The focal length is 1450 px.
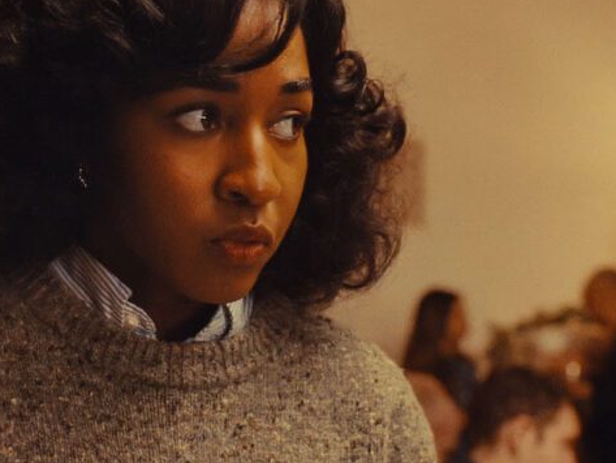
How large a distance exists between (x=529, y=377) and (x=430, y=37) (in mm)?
2967

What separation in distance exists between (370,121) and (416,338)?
410 centimetres

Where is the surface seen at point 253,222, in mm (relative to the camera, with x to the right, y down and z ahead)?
(-38, -6, 1004)

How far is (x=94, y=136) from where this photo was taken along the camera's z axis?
1.04m

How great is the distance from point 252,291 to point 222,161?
0.79ft

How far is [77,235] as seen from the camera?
111 cm

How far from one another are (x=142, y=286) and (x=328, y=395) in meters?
0.19

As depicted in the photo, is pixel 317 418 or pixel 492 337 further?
pixel 492 337

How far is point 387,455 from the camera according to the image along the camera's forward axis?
119cm

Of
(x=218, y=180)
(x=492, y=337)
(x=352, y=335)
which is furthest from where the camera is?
(x=492, y=337)

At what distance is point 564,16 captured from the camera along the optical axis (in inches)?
256

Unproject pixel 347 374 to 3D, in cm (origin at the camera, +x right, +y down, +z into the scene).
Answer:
(3, 12, 120)

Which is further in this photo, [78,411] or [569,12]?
[569,12]

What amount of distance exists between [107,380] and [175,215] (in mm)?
152

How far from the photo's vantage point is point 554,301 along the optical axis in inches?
258

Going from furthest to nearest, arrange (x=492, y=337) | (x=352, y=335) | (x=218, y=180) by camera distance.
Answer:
1. (x=492, y=337)
2. (x=352, y=335)
3. (x=218, y=180)

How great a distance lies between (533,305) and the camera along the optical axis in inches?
256

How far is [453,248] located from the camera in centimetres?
639

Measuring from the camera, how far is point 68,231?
43.5 inches

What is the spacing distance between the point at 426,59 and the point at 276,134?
5.28 meters

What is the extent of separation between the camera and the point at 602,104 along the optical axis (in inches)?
259

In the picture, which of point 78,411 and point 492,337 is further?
point 492,337

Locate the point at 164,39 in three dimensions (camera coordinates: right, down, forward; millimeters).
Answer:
(-97, -130, 983)
